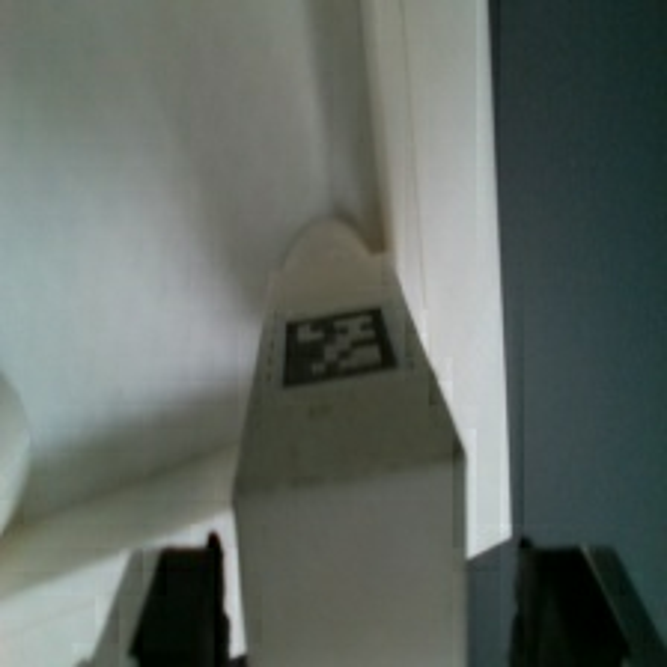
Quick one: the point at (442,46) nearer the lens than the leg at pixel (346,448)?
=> no
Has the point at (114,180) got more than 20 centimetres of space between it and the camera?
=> no
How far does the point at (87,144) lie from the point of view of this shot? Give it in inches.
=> 5.3 inches
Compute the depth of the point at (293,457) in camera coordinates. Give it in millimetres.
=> 71 millimetres
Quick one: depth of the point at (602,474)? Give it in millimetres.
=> 175 millimetres
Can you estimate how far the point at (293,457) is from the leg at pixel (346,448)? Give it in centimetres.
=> 0.8 centimetres
